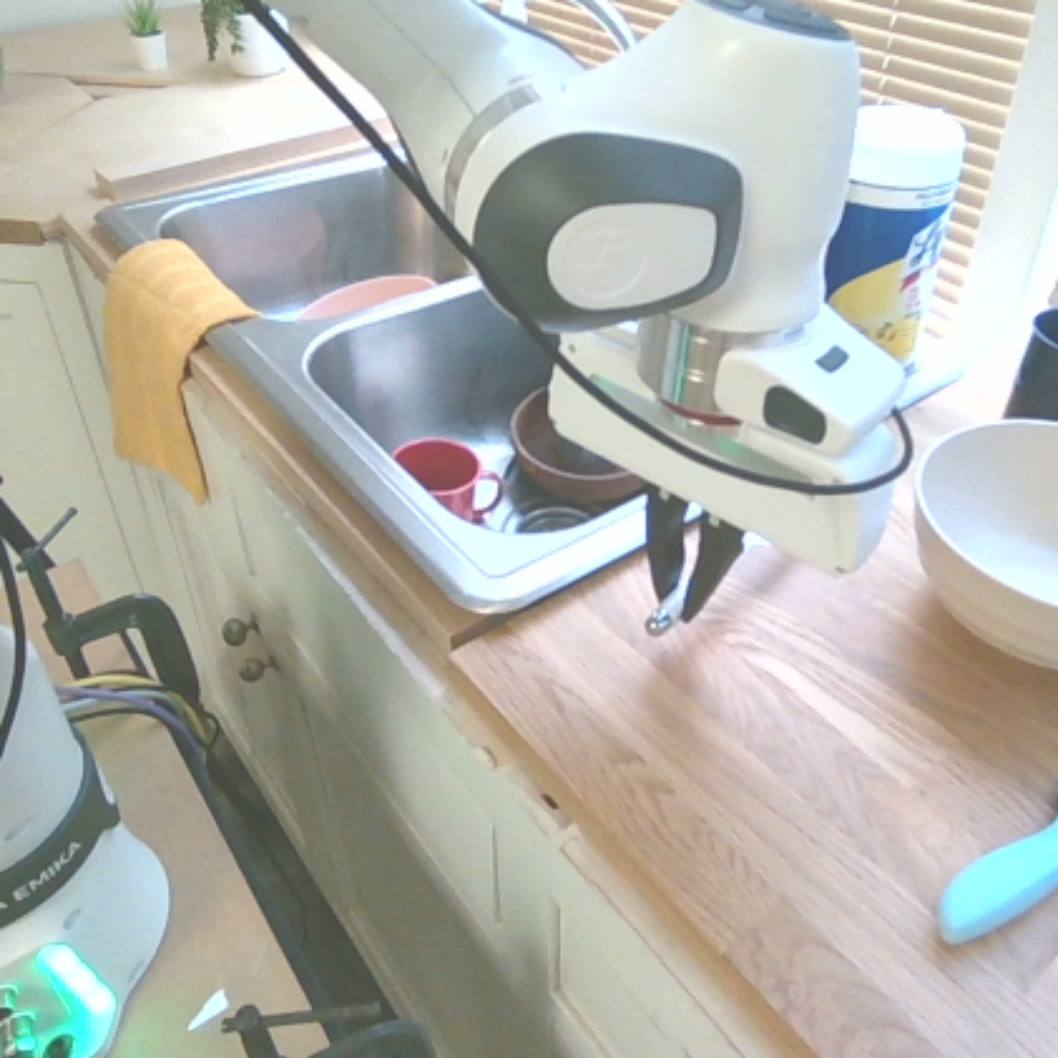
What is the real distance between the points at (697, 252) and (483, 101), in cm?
11.0
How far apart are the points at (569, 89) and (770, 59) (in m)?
0.078
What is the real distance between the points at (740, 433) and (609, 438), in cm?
8.9
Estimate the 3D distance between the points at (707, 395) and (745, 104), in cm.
13.5
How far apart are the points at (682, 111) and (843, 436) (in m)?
0.157
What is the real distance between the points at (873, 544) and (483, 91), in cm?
28.0
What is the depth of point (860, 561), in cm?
48.3
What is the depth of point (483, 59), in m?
0.442
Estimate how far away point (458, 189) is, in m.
0.403
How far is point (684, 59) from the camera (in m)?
0.382
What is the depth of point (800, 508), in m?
0.489
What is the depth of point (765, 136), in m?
0.391
